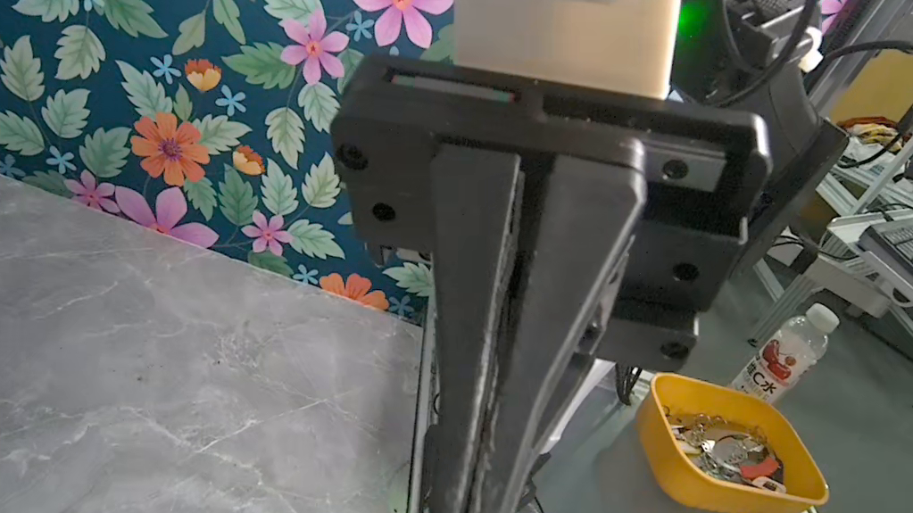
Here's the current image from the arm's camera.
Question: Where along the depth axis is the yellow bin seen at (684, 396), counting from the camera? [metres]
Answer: 0.824m

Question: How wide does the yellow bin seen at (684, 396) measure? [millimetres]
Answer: 261mm

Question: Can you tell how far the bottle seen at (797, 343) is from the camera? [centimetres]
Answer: 87.7cm

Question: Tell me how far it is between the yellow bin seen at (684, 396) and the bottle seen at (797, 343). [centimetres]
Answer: 20.1cm

